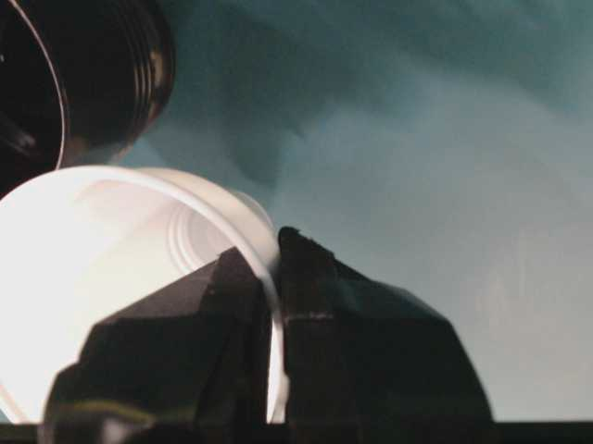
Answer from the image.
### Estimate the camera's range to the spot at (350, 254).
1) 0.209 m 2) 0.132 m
1)

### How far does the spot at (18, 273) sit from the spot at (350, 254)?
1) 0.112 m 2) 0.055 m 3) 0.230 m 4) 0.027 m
1)

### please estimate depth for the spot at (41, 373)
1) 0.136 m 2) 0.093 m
1)

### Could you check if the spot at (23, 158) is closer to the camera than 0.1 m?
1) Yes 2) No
2)

